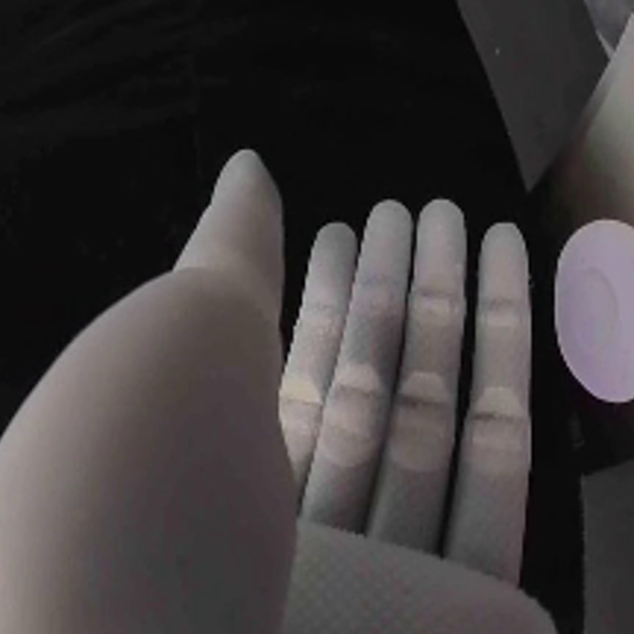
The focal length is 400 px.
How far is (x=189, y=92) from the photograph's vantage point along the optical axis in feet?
2.095

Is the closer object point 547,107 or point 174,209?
point 547,107

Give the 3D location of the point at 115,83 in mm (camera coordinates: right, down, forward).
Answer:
(-368, -366, 643)

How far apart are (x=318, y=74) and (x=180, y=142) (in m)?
0.256

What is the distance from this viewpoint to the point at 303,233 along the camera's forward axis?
0.601m

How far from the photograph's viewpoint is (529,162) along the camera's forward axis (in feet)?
0.903

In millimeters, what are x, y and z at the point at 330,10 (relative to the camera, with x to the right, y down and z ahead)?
(46, -453, 669)

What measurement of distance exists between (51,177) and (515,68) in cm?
73.0

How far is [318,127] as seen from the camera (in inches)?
24.80

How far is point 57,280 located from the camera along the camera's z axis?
57.7 centimetres

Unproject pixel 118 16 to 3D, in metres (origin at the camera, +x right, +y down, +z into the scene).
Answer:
(-0.386, -0.514, 0.670)

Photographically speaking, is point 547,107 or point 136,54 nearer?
point 547,107

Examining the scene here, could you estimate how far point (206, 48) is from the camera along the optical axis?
65.4cm

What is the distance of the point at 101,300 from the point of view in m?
0.573

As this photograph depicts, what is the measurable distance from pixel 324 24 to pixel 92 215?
50.2 cm

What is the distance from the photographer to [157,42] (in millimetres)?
658

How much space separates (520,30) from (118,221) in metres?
0.594

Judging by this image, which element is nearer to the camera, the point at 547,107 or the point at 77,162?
the point at 547,107

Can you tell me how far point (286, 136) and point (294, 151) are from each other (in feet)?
0.087

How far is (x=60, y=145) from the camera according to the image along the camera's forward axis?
2.039 feet

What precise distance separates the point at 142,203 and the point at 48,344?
0.252 metres
